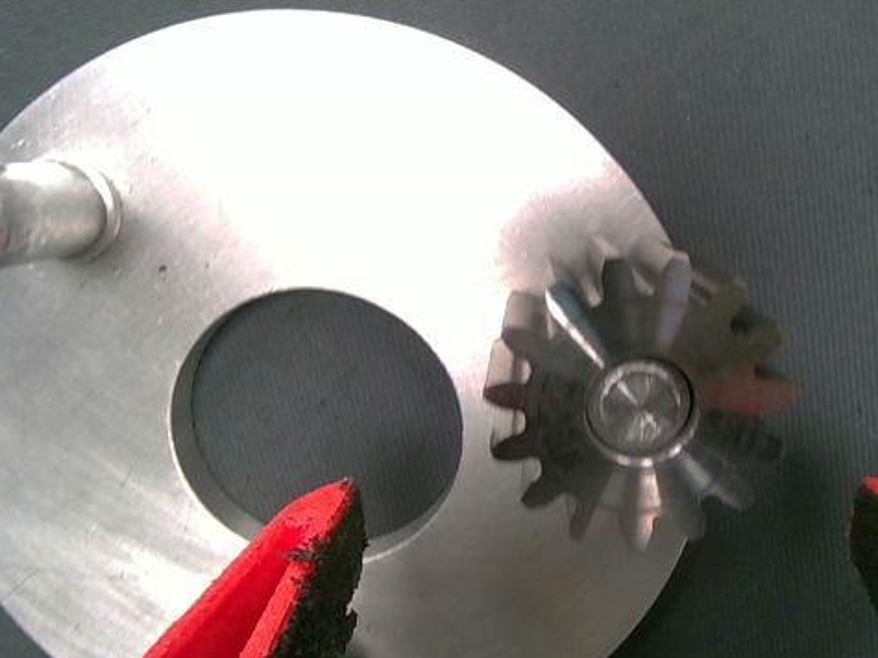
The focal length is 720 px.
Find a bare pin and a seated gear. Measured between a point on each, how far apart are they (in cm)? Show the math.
Bare pin: pixel (24, 215), depth ≈ 9.6 cm
Seated gear: pixel (638, 405), depth ≈ 9.4 cm
Difference in the image plane ≈ 8.7 cm
Depth difference = 9.6 − 9.4 = 0.2 cm
Distance = √(difference in the image plane² + depth difference²) = √(8.7² + 0.2²) = 8.7 cm
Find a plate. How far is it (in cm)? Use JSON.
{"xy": [320, 141], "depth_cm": 11.2}
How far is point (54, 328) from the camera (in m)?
0.117
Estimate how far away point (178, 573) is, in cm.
12.9
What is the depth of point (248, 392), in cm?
12.8
